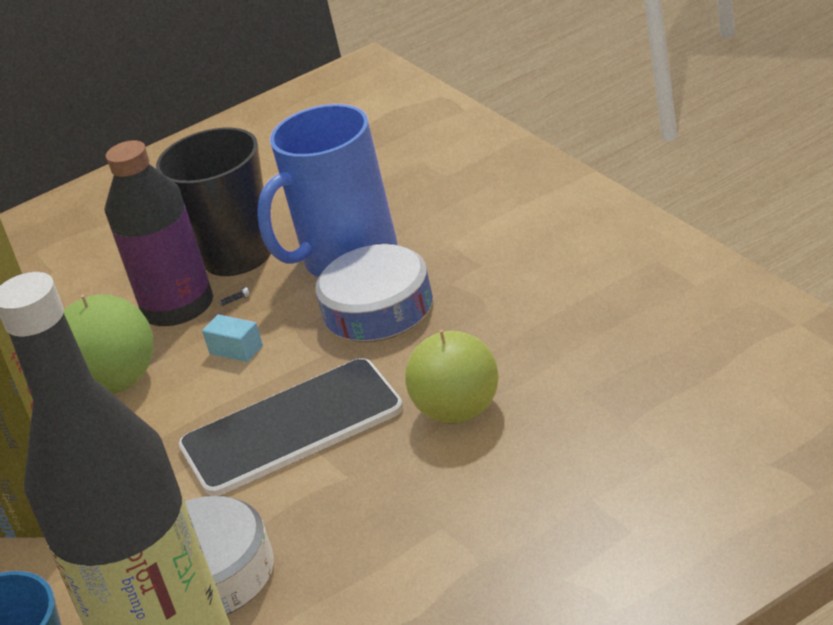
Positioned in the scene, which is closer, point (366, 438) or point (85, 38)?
point (366, 438)

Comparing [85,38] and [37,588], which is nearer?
[37,588]

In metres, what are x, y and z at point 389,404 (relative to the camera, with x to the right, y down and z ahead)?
(-0.019, 0.064, 1.176)

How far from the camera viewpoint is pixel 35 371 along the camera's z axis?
2.746 feet

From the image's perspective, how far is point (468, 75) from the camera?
3.321 m

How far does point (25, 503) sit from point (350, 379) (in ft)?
0.793

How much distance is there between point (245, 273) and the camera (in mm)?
1365

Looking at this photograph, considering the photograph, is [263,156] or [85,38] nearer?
[263,156]

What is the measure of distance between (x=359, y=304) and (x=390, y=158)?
0.268m

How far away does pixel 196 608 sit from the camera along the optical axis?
0.925 metres

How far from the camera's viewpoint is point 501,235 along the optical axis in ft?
4.387

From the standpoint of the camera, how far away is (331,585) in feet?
3.456

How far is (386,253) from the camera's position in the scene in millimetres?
1284

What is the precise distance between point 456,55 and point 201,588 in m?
2.569

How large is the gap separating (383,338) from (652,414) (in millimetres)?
224

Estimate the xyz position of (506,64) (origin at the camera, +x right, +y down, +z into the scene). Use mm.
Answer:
(177, -488, 3329)

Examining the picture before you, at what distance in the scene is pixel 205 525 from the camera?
1.069 metres
